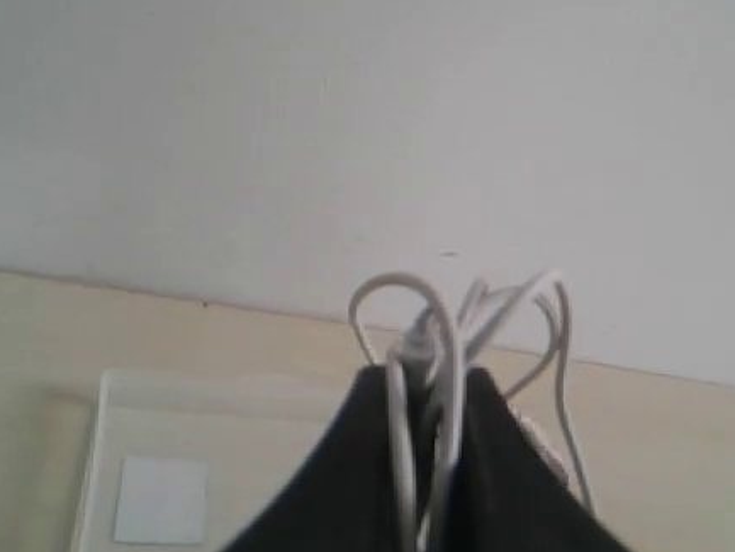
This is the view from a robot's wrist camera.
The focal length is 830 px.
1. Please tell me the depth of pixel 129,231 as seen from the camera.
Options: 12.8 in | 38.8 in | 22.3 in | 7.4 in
12.8 in
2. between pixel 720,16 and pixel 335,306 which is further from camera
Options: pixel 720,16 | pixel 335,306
pixel 335,306
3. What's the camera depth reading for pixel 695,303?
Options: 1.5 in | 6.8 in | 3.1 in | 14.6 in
14.6 in
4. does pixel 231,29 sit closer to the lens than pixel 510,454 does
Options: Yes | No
No
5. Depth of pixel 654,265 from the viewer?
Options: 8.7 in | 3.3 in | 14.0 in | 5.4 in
14.0 in
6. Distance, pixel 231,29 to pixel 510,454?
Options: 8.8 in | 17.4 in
8.8 in
